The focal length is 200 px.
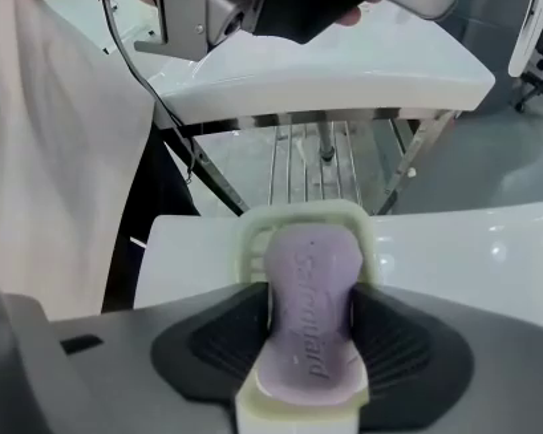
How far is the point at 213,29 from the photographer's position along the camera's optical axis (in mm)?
83

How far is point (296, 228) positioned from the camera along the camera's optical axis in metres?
0.101

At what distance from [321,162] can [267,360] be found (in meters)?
0.753

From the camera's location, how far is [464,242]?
9.7 cm

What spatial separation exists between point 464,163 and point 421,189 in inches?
9.72

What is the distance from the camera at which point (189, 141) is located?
324mm

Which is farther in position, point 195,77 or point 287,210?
point 195,77

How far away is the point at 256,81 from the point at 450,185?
2.532 ft

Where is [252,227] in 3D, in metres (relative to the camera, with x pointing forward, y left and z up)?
(0.123, 0.011, -0.007)

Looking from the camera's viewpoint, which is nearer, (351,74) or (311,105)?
(351,74)

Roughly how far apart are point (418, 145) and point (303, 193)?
513 mm

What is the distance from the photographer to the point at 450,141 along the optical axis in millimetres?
592

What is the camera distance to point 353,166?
28.65 inches

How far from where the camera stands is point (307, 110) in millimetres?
205

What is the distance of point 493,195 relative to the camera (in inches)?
18.76

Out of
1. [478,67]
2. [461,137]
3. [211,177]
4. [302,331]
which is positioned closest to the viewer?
[302,331]

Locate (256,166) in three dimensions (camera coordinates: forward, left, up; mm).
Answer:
(901, 70, 228)
